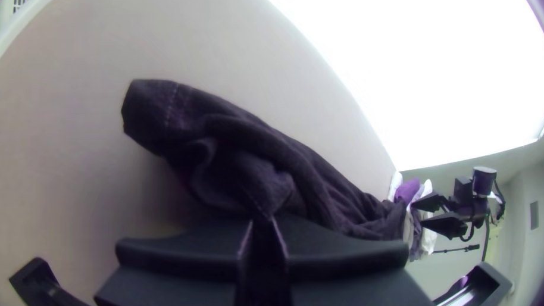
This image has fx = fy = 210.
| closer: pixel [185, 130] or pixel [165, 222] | Pixel [185, 130] |
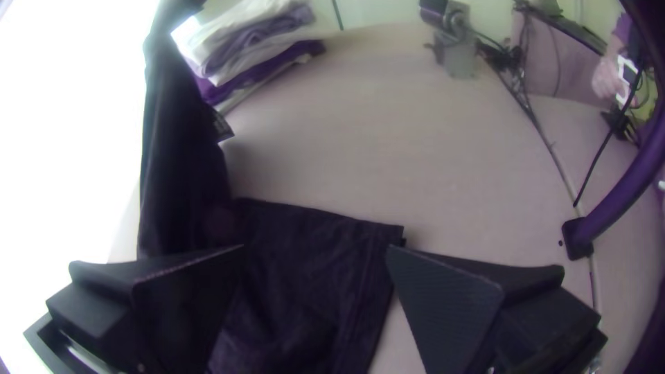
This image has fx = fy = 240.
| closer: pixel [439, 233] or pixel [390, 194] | Pixel [439, 233] |
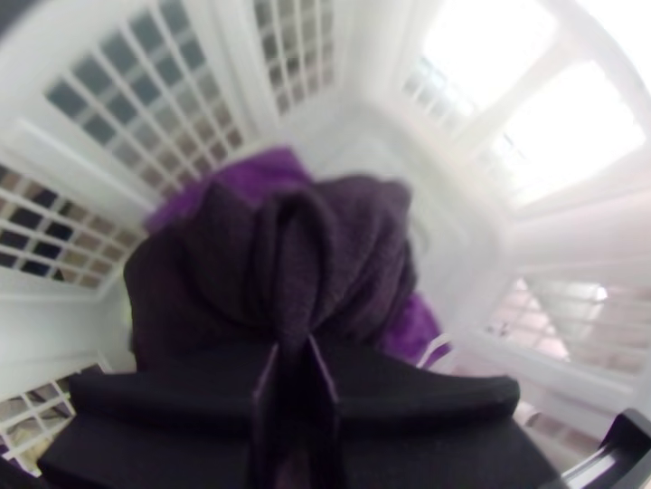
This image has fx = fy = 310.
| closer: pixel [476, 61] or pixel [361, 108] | Pixel [476, 61] |
